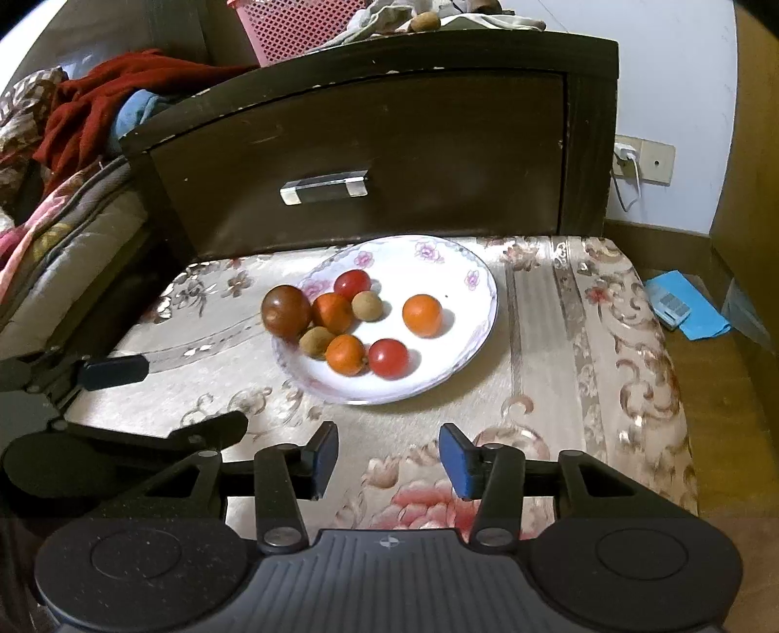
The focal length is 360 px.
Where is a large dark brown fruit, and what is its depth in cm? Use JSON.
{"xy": [286, 311], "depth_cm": 25.6}
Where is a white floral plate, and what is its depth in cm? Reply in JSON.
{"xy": [467, 272], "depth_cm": 28.6}
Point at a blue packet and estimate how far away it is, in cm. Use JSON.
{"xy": [681, 311], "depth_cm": 56.0}
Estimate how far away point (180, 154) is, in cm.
31.4
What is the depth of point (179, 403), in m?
0.290
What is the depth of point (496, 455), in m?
0.090
